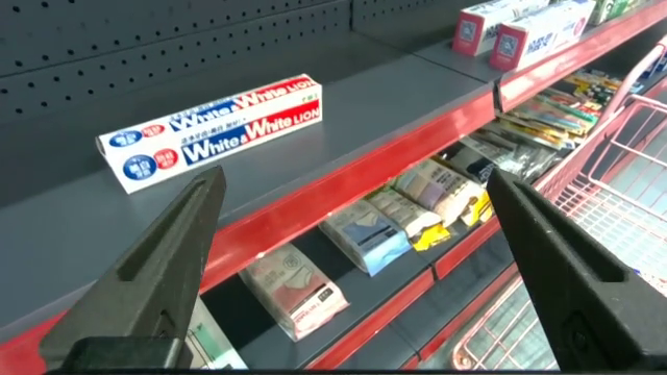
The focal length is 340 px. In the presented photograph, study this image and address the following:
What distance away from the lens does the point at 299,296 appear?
611 mm

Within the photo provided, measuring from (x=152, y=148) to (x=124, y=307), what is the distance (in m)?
0.240

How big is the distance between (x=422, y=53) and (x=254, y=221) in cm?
38.4

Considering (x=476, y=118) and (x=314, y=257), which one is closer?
(x=476, y=118)

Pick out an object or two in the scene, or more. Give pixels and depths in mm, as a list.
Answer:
- shelf (396, 94): 405 mm
- shelved toothpaste (214, 131): 298 mm

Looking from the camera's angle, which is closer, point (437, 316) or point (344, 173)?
point (344, 173)

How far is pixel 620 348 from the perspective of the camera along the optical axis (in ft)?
0.225

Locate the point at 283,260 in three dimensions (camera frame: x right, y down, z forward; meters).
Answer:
(-0.099, 0.133, 0.668)

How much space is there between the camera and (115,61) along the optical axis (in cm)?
40.8

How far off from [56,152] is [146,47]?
171 mm

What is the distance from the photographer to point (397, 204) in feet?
2.541

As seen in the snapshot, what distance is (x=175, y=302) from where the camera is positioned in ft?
0.288

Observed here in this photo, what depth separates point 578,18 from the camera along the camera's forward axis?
0.477m

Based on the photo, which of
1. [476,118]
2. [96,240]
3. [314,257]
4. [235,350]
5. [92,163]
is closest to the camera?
[96,240]

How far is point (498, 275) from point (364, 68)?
2.992ft

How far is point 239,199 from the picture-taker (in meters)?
0.274

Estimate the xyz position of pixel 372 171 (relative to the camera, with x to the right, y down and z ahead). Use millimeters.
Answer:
(38, -22, 330)

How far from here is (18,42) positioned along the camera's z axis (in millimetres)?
348
